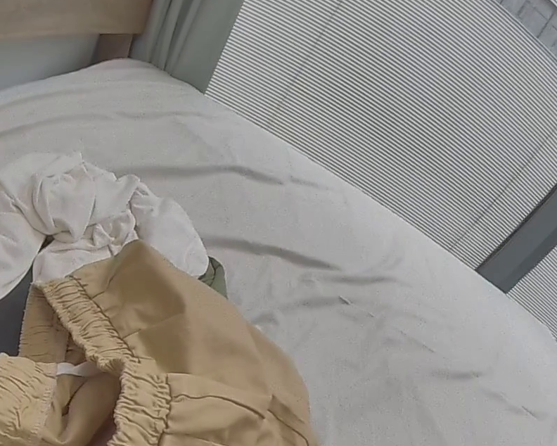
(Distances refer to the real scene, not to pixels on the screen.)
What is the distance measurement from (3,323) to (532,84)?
1.620m

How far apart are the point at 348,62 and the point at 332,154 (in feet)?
1.077

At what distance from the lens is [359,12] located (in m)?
1.159

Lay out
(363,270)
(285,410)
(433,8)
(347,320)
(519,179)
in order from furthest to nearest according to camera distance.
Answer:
(519,179) → (433,8) → (363,270) → (347,320) → (285,410)

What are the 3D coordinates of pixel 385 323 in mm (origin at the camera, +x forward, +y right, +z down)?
(611, 188, 170)

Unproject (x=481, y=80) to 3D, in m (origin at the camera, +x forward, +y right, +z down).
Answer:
(1.213, 0.721, -0.522)

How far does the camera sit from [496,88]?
121.8 centimetres

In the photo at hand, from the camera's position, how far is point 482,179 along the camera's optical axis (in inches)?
53.28

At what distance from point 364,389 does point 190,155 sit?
0.540m

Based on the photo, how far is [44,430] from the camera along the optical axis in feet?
0.483

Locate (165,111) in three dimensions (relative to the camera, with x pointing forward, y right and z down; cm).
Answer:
(85.3, -26.5, -27.5)

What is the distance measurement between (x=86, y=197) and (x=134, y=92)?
1.983ft

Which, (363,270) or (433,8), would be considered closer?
(363,270)

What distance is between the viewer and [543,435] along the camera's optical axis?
0.641m

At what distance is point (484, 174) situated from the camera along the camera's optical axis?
1343mm

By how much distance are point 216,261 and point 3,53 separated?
588mm

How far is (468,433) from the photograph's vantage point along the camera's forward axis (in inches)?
19.60

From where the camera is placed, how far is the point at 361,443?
14.90 inches

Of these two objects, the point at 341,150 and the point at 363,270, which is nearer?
the point at 363,270

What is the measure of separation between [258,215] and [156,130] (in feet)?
0.967

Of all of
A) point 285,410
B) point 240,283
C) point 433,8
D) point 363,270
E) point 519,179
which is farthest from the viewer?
point 519,179

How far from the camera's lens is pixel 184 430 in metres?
0.164

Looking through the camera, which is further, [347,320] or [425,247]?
[425,247]
